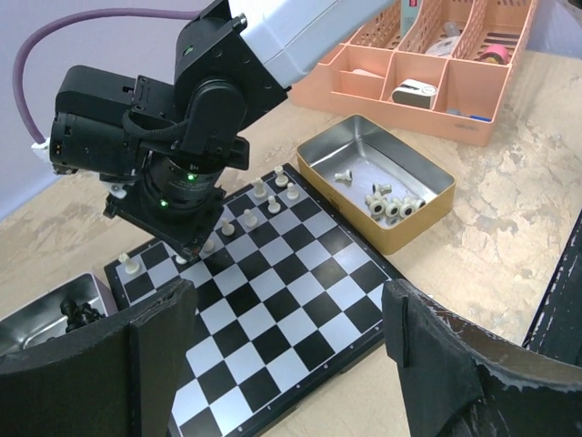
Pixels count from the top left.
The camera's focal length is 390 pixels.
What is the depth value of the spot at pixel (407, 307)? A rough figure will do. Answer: 0.12m.
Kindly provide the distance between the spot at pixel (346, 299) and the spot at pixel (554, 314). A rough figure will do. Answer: 0.21m.
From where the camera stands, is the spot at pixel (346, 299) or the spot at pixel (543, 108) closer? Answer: The spot at pixel (346, 299).
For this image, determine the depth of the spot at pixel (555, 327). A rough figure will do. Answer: 0.36m.
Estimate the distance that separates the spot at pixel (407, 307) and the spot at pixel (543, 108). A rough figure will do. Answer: 0.59m.
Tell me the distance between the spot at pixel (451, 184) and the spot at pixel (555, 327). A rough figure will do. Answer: 0.19m.
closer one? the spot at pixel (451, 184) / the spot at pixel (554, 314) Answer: The spot at pixel (554, 314).
